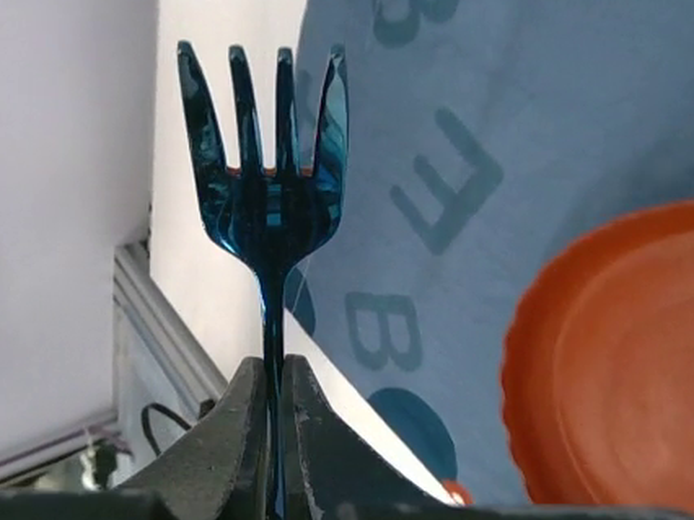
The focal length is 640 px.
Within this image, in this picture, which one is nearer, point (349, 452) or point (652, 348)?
point (349, 452)

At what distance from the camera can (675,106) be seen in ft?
0.67

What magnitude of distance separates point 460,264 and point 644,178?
0.09 m

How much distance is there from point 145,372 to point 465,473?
0.45 m

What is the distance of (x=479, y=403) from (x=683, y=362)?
0.340 ft

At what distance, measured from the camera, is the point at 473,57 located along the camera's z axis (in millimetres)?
255

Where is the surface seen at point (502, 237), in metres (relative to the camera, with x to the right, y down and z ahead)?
(0.063, -0.009, 0.269)

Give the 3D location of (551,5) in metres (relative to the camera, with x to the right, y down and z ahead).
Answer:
(0.070, -0.087, 0.226)

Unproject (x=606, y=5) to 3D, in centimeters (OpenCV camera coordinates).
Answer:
(8.2, -8.1, 21.1)

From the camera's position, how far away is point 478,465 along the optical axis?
0.32m

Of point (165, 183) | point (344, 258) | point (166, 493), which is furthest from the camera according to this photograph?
point (165, 183)

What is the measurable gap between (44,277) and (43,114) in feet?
0.61

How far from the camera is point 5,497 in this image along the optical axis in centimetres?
3.2

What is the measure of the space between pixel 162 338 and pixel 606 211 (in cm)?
47.5

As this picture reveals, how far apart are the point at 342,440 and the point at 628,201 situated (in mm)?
168

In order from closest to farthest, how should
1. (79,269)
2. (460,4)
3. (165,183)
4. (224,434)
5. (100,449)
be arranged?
(224,434) → (460,4) → (165,183) → (79,269) → (100,449)

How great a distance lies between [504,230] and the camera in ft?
0.88

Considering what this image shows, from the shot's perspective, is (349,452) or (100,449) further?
(100,449)

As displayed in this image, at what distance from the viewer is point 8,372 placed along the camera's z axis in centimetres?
68.3

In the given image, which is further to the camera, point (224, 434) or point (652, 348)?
point (652, 348)

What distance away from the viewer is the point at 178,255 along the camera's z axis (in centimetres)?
53.9

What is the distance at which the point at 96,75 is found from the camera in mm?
540

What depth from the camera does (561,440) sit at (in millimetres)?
263
